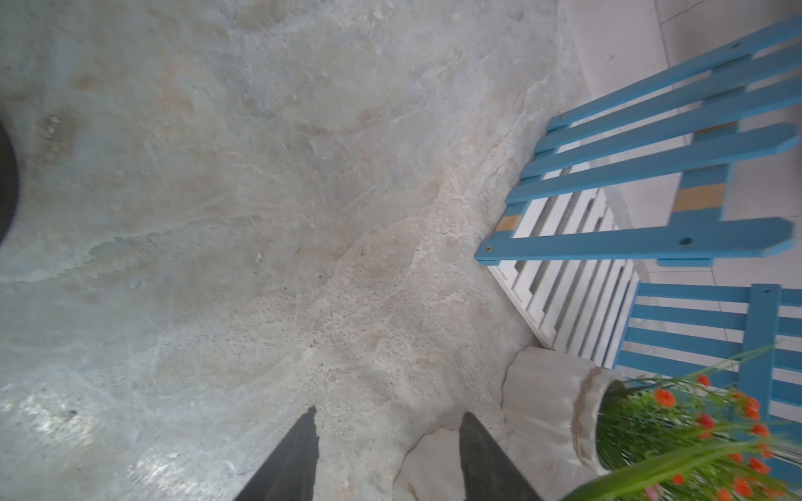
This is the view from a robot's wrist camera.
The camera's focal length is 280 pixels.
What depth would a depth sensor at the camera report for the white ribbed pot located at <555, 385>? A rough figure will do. 0.24 m
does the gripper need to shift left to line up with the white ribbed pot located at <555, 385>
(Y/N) N
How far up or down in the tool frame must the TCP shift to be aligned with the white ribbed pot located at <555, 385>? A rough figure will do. down: 0.11 m
